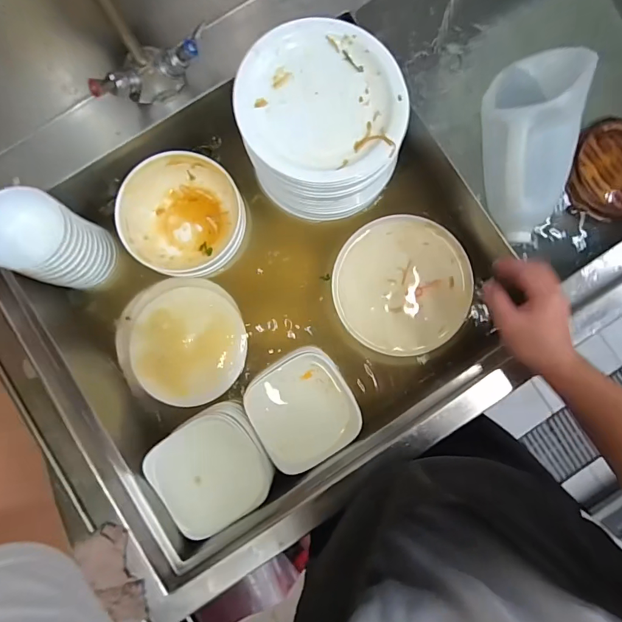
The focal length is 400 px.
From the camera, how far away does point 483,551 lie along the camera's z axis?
245mm

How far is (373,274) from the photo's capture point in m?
0.670

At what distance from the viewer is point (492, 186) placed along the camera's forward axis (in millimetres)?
599

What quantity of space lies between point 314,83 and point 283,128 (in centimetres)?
7.9

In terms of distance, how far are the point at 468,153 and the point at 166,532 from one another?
0.714 meters

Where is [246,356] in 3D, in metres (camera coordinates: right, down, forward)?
(-0.103, 0.075, 0.663)

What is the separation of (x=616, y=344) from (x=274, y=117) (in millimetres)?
1418

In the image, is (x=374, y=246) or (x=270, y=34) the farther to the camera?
(x=374, y=246)

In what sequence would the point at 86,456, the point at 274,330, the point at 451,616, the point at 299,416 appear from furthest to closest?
the point at 274,330
the point at 299,416
the point at 86,456
the point at 451,616

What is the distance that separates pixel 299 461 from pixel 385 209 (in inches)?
18.29

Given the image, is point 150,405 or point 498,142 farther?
point 150,405

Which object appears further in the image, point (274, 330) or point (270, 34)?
point (274, 330)

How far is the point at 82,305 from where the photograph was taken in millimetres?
688

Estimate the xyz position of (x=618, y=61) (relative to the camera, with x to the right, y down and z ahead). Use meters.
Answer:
(0.539, -0.438, 0.668)

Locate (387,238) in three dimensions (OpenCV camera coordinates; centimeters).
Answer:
(13.3, -12.4, 67.6)

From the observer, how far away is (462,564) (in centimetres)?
24.0

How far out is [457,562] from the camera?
0.243 metres

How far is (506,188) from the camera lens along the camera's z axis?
55.8cm

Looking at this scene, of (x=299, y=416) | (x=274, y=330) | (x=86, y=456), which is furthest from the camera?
(x=274, y=330)

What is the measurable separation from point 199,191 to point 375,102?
318 millimetres

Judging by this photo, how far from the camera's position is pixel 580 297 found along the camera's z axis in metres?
0.521

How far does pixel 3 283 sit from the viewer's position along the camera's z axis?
0.559m

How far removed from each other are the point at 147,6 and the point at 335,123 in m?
0.283
